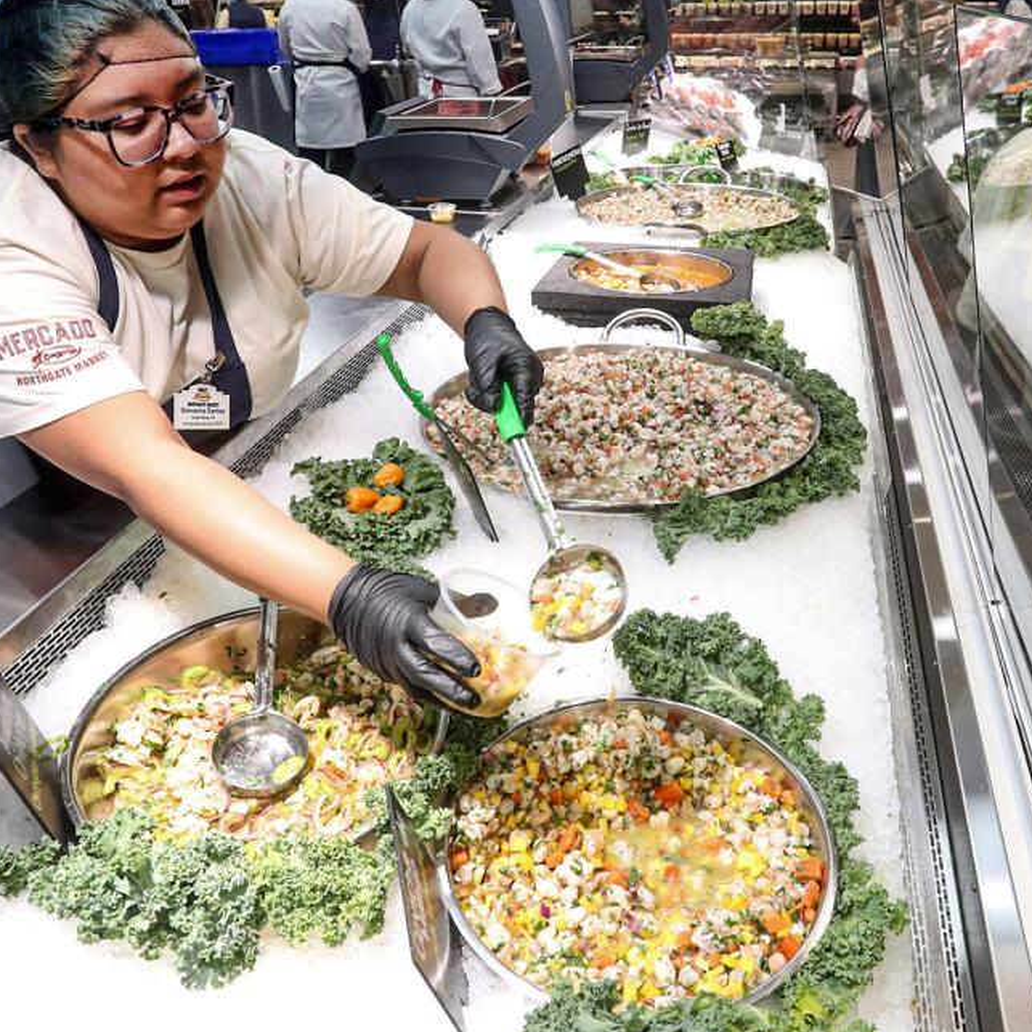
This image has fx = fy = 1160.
Input: Where along the depth axis is the metal ladle at pixel <552, 527>, counting from the camera? Roughly is fine. Say it as you would aloud.
Output: One thousand three hundred twenty millimetres
Input: Of the metal tongs at pixel <445, 438> and the black latex glove at pixel <402, 633>, which lies nearer to the camera?
Output: The black latex glove
Input: How far away from the viewer does the point at <556, 817> sit? Roughly is fine. Say it as you would aloud.
Output: One thousand fifty-two millimetres
Input: How far away from the viewer does the point at <77, 158> sit? Roughly is fine. Say it as you would aloud.
Output: One thousand two hundred twenty-six millimetres
